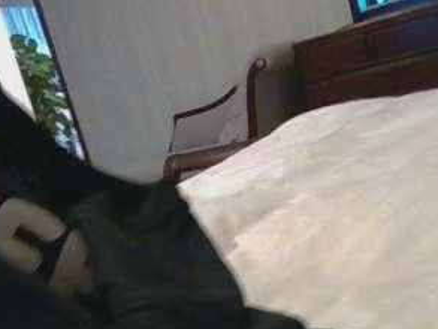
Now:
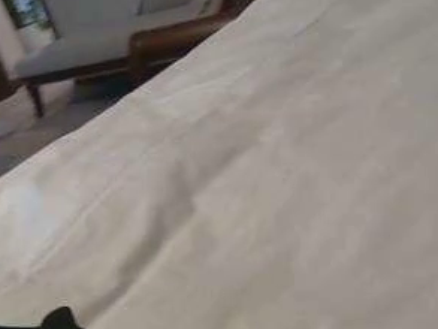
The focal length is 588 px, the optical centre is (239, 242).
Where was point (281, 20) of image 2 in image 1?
[305, 134]
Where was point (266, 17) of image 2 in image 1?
[291, 134]
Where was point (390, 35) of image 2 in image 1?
[399, 138]
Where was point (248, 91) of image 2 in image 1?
[278, 175]
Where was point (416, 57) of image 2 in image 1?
[421, 148]
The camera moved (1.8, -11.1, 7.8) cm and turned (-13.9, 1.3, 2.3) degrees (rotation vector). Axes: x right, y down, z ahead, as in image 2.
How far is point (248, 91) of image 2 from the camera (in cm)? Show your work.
Match in image 1: (278, 175)
Lens distortion: small
Without the rotation = (278, 175) rotated by (13.9, -1.3, -2.3) degrees = (261, 22)
Parallax in y = 22 - 91 = -69 px
Pixels from centre = 22 - 242 = -220 px
Depth = (focal length * move down - pixels from centre * move ahead) / parallax = (588 * (-11.1) - (-220) * 7.8) / (-69) = (-6526.8 - (-1716)) / (-69) = -4810.8 / (-69) = 69.7 cm
